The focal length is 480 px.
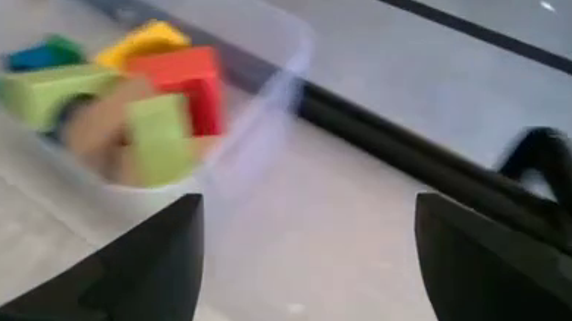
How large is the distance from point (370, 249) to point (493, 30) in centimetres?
149.6

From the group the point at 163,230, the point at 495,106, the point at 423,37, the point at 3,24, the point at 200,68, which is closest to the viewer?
the point at 163,230

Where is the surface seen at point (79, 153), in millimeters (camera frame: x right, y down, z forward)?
(-119, -4, 268)

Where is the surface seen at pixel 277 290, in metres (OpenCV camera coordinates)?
(-0.005, 0.073, 0.272)

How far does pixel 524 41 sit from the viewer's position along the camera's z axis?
1.54m

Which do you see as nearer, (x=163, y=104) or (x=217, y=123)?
(x=163, y=104)

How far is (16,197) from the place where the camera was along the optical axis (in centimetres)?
29.8

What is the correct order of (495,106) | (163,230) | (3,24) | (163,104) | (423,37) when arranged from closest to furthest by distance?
(163,230) < (163,104) < (3,24) < (495,106) < (423,37)

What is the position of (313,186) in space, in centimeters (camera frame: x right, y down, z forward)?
(1.7, 1.7, 31.1)

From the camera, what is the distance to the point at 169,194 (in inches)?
9.33

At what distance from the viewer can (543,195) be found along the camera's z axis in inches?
11.66

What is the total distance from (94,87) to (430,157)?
0.22 m

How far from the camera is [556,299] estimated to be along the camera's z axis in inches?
2.57

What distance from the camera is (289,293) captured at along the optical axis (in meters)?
0.27

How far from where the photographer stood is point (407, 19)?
1.55 m

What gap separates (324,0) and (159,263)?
1620mm

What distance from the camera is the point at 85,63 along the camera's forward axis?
308mm

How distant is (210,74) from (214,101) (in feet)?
0.06

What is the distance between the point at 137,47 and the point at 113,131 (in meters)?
0.09

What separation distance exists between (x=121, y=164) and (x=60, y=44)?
116mm

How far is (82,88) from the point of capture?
0.28 m

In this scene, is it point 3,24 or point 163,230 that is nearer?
point 163,230

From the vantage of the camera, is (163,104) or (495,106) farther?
(495,106)
